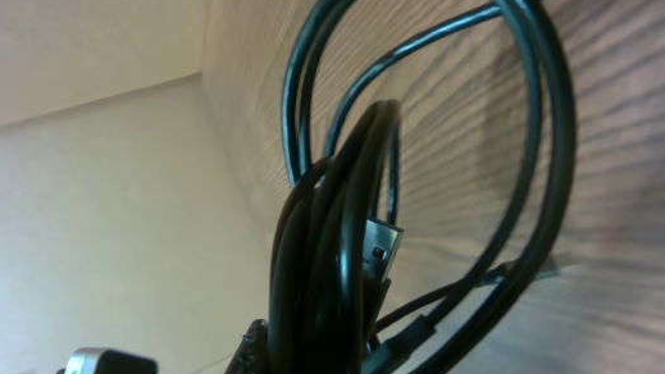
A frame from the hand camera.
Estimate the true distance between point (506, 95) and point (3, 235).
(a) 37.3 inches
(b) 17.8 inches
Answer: a
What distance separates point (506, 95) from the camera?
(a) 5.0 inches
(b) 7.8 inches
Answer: b
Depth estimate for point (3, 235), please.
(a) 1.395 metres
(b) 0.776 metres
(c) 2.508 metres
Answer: b
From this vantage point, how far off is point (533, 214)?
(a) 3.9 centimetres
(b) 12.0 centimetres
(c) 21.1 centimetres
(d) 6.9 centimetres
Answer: c
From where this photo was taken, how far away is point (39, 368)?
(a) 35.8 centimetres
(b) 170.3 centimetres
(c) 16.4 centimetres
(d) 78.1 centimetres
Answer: d
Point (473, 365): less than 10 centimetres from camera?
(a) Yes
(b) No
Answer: b
